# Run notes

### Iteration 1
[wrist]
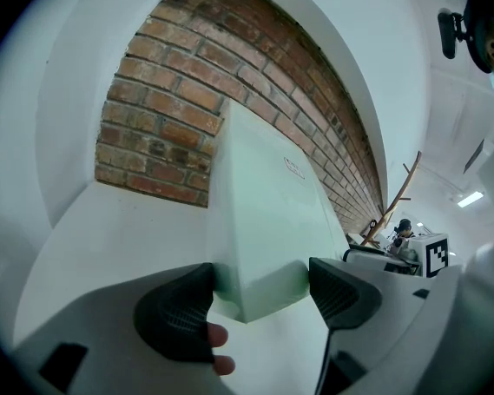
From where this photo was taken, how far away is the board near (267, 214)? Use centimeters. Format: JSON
{"result_cm": 10}
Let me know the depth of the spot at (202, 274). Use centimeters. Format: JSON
{"result_cm": 7}
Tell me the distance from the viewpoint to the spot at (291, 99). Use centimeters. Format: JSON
{"result_cm": 36}

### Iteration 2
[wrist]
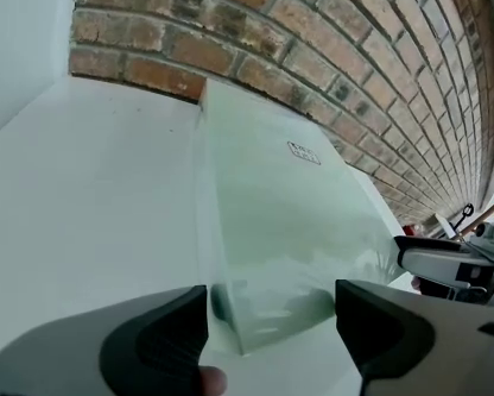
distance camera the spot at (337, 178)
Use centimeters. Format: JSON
{"result_cm": 15}
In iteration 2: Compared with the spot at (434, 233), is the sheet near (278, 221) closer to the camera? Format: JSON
{"result": true}
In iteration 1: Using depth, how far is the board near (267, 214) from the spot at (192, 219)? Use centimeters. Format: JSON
{"result_cm": 33}
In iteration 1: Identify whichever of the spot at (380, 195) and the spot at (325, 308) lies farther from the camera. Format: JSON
{"result": "spot at (380, 195)"}
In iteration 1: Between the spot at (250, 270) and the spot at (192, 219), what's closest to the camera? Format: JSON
{"result": "spot at (250, 270)"}
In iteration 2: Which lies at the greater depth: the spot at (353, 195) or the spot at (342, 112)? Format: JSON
{"result": "spot at (342, 112)"}
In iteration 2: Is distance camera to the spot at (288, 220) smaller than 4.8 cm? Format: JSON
{"result": false}
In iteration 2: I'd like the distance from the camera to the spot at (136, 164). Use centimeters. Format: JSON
{"result_cm": 17}
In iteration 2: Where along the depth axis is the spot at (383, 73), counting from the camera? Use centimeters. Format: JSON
{"result_cm": 27}
